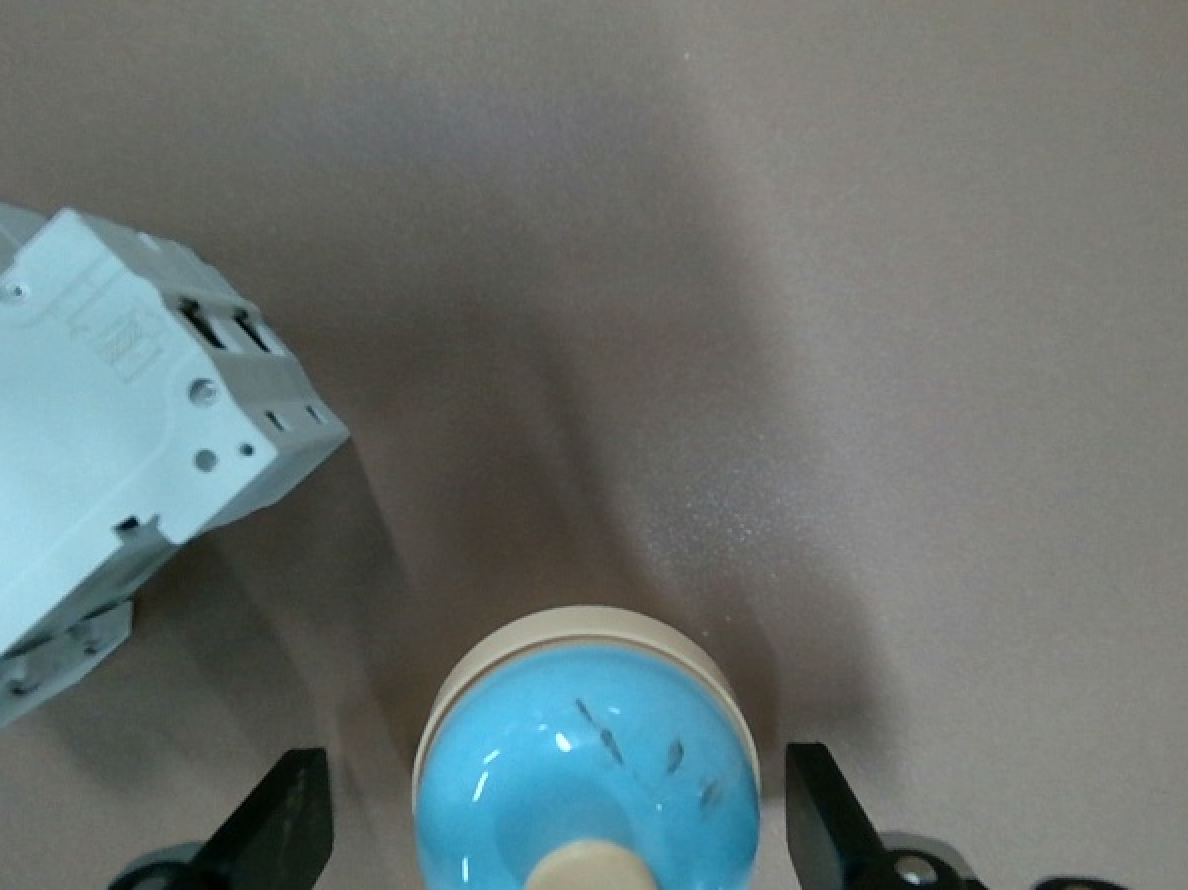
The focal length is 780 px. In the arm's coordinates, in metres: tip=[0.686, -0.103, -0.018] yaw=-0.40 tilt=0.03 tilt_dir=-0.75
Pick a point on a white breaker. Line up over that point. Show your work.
White breaker: at (85, 437)
Spot straight below the gripper: (557, 758)
Error right in the image ≈ -0.062 m
Error up in the image ≈ 0.073 m
Image right, in the arm's axes = (cos(yaw), sin(yaw)) = (cos(-0.40), sin(-0.40)) = (0.921, -0.389)
Image up, in the arm's axes = (-sin(yaw), cos(yaw)) = (0.389, 0.921)
Move = error right × image right + error up × image up = -0.062 × (0.921, -0.389) + 0.073 × (0.389, 0.921) = (-0.029, 0.091) m
Target = tip + move = (0.686, -0.103) + (-0.029, 0.091) = (0.657, -0.012) m
Distance to move = √((-0.029)² + 0.091²) = 0.096 m
Lined up to begin with (within 0.02 m)? 0.096 ≥ 0.02, so no
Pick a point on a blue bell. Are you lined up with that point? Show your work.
Blue bell: at (587, 785)
Spot straight below the gripper: (557, 758)
Error right in the image ≈ 0.006 m
Error up in the image ≈ 0.020 m (measured parallel to the ground, though from here the point appears below the landing spot)
Image right, in the arm's axes = (cos(yaw), sin(yaw)) = (cos(-0.40), sin(-0.40)) = (0.921, -0.389)
Image up, in the arm's axes = (-sin(yaw), cos(yaw)) = (0.389, 0.921)
Move = error right × image right + error up × image up = 0.006 × (0.921, -0.389) + 0.020 × (0.389, 0.921) = (0.013, 0.016) m
Target = tip + move = (0.686, -0.103) + (0.013, 0.016) = (0.699, -0.087) m
Distance to move = √(0.013² + 0.016²) = 0.021 m
Lined up (within 0.02 m)? 0.021 ≥ 0.02, so no
